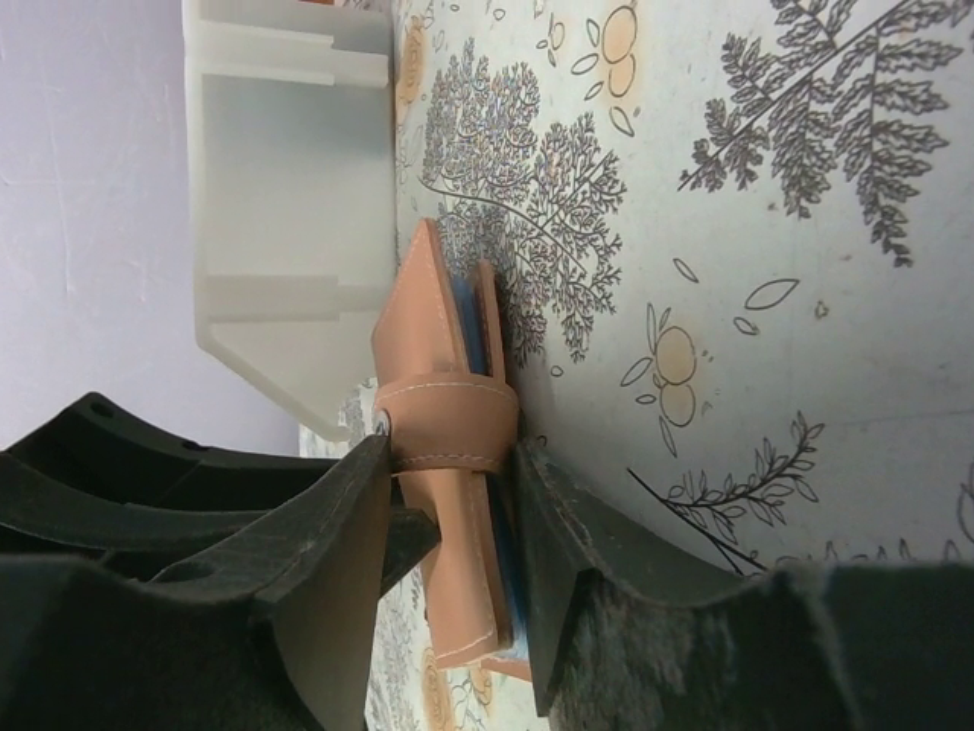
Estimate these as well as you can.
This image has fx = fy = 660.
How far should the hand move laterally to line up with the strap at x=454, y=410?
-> Right: 0.1 cm.
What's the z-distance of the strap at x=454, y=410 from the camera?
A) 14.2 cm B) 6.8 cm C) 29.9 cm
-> A
